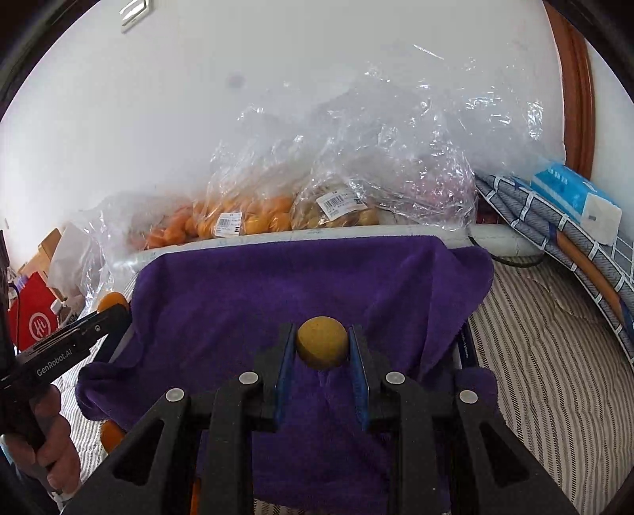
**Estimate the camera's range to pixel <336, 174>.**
274 millimeters.

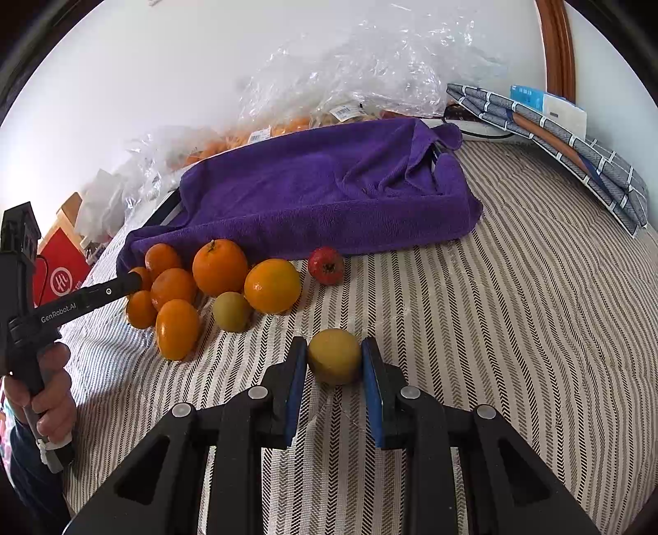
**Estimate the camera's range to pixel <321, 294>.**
159 millimeters.

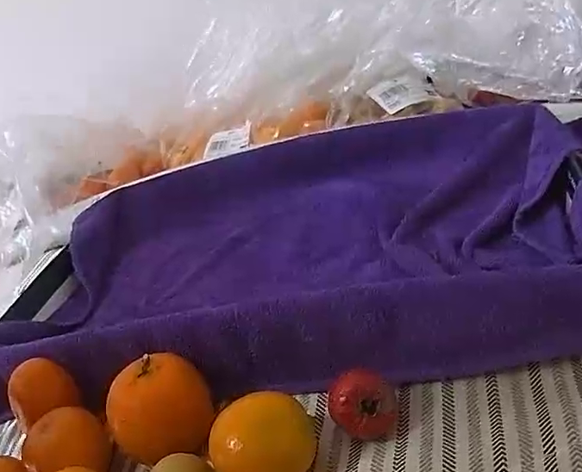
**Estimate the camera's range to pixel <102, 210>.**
404 millimeters.

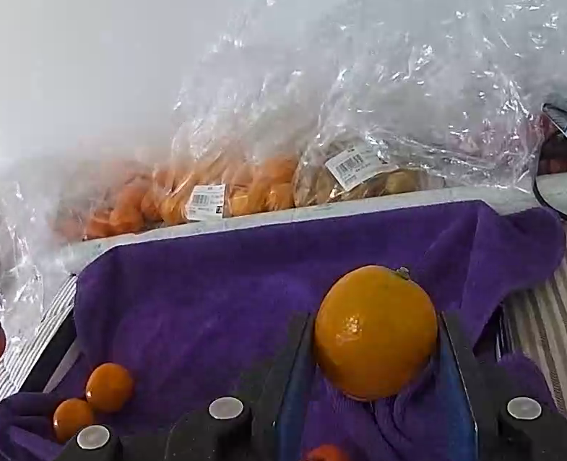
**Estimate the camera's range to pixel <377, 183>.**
358 millimeters.

